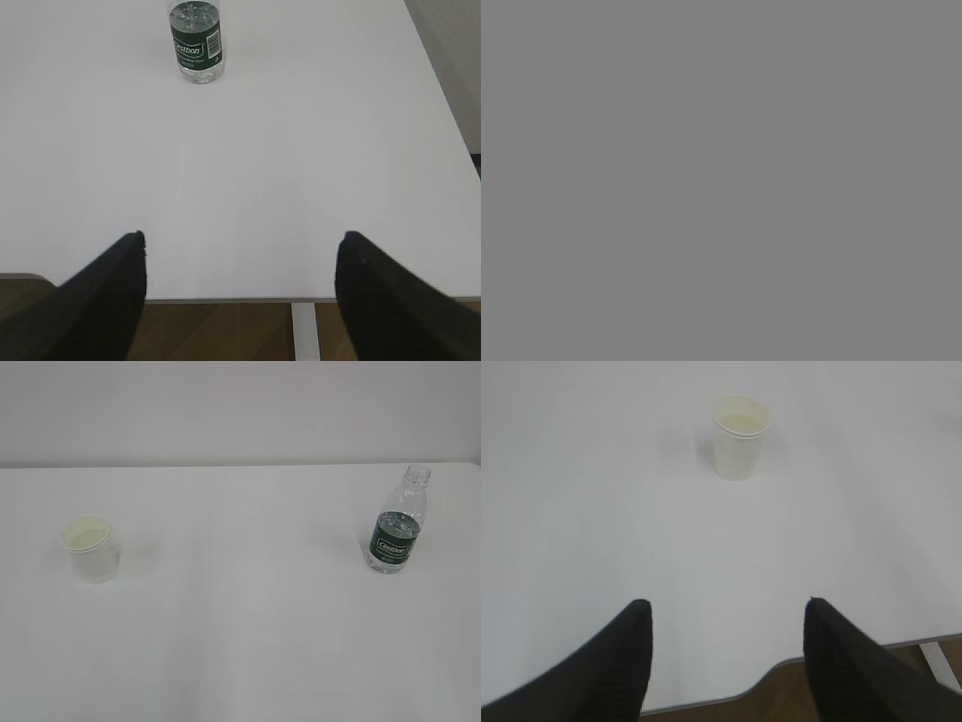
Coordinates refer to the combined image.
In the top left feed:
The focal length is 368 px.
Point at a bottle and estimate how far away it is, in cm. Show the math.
Pixel: (196, 41)
Opposite edges: (173, 43), (221, 39)
Size in pixels = √((221 − 173)² + (43 − 39)²) = 48 px
Physical size ≈ 5.5 cm
Depth = focal length × physical size / size in pixels = 368 × 5.5 / 48 = 42.2 cm
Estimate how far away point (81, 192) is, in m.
0.381
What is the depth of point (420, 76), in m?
0.470
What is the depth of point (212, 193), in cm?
37.9
